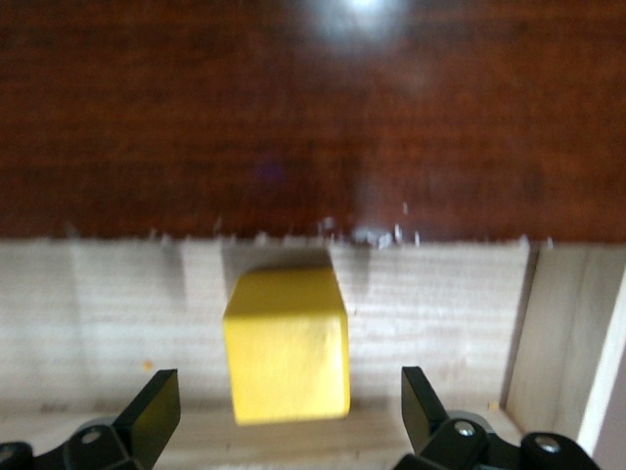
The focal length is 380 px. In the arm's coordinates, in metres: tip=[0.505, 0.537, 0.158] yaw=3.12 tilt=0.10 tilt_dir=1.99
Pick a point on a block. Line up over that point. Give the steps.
Block: pixel (287, 343)
Going straight down, the gripper lands at: (290, 374)
Error right in the picture ≈ 0.000 m
Error up in the picture ≈ 0.021 m
Picture right, in the arm's axes = (cos(yaw), sin(yaw)) = (cos(3.12), sin(3.12)) = (-1.000, 0.022)
Picture up, in the arm's axes = (-sin(yaw), cos(yaw)) = (-0.022, -1.000)
Move = error right · picture right + error up · picture up = 0.000 · (-1.000, 0.022) + 0.021 · (-0.022, -1.000) = (0.000, -0.021) m
New position = tip + move = (0.505, 0.537) + (0.000, -0.021) = (0.505, 0.516) m
Length of the move = √(0.000² + (-0.021)²) = 0.021 m
Lined up before the move (within 0.02 m)? 0.021 ≥ 0.02, so no
